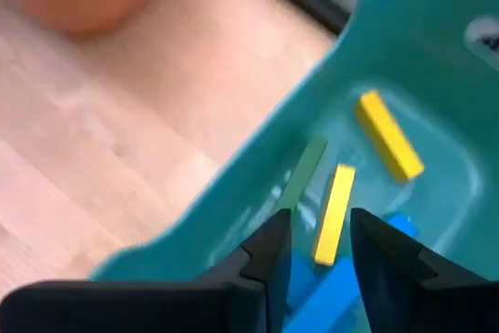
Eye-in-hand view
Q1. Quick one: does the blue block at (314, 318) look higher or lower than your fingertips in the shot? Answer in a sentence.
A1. In the shot, the blue block at (314, 318) appears lower than the fingertips.

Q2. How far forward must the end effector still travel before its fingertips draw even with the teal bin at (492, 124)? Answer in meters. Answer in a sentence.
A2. The remaining forward travel before the fingers are even with the teal bin at (492, 124) is 0.130 m.

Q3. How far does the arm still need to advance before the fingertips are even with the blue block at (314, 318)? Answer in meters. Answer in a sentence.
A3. The approach-axis offset between the TCP and the blue block at (314, 318) is 0.055 m.

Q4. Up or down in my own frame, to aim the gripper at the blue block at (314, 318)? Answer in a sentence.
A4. In the gripper's own frame, the vertical direction toward the blue block at (314, 318) is down.

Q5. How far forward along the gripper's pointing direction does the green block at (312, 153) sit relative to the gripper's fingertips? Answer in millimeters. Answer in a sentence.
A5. Along the tool axis, the green block at (312, 153) sits beyond the tool tip by 120 mm.

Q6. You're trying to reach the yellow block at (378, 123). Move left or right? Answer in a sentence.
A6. To bring the tool in line with the yellow block at (378, 123), nudge it right.

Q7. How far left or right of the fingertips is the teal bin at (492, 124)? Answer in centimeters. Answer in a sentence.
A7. To line the gripper up with the teal bin at (492, 124), it needs to move 14.3 cm to the right.

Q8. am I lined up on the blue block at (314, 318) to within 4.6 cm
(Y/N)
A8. N

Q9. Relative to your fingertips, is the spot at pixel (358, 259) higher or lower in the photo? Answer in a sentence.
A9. In the photo, the spot at pixel (358, 259) appears lower than the fingertips.

